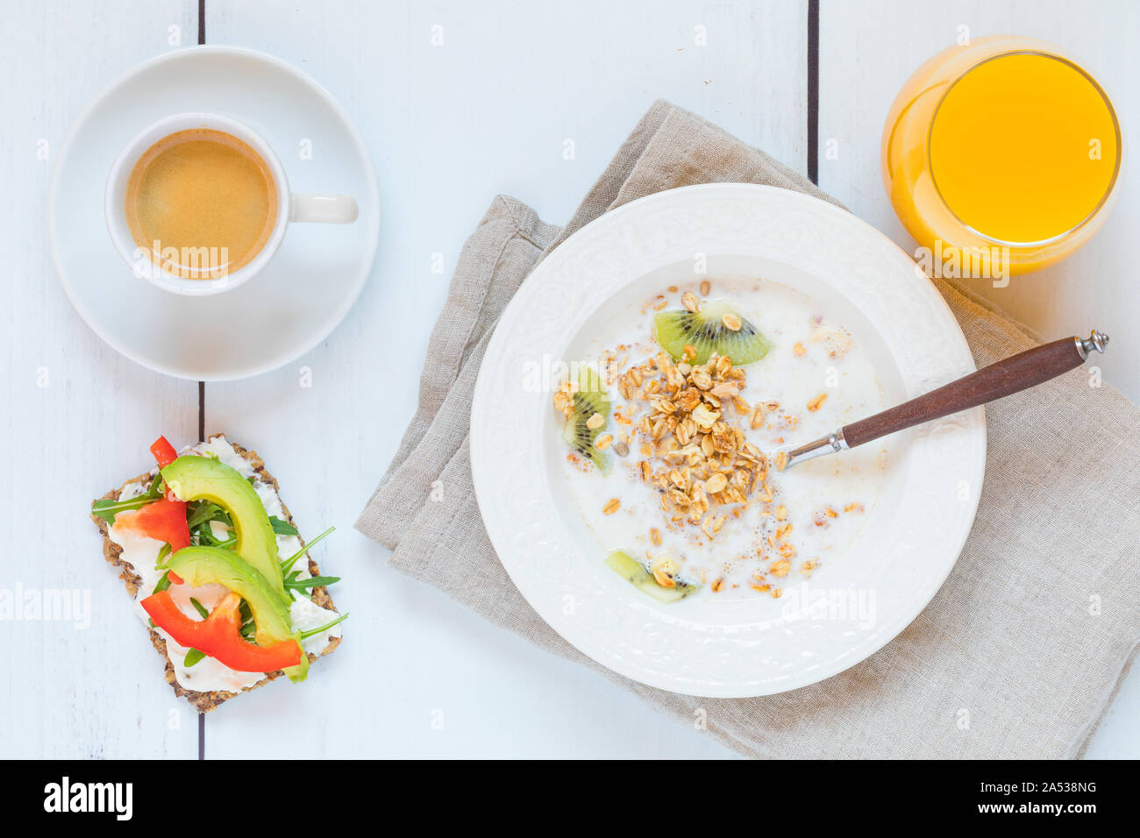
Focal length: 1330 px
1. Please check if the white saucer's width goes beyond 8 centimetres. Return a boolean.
True
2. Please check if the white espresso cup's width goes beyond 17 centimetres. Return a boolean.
False
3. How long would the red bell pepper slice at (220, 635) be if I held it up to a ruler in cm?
7.2
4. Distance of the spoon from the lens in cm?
53.4
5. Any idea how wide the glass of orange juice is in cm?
9.4
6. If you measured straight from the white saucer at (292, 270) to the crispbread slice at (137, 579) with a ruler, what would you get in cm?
15.9
